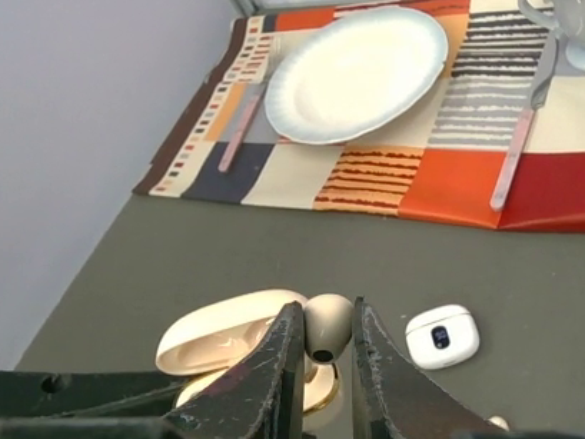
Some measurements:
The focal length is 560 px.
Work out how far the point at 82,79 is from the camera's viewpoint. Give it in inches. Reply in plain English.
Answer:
Measured from the camera, the point at 82,79 is 27.6 in away.
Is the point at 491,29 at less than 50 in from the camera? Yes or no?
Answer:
yes
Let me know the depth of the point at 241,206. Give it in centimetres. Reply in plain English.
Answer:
Along the camera's viewing axis, the point at 241,206 is 62.1 cm out.
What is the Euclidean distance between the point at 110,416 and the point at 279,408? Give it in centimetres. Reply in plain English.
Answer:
A string stretched from the point at 110,416 to the point at 279,408 would measure 13.0 cm.
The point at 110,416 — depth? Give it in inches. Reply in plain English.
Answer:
The distance from the camera to the point at 110,416 is 7.6 in.
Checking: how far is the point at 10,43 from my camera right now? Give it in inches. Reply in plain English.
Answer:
The depth of the point at 10,43 is 24.9 in.
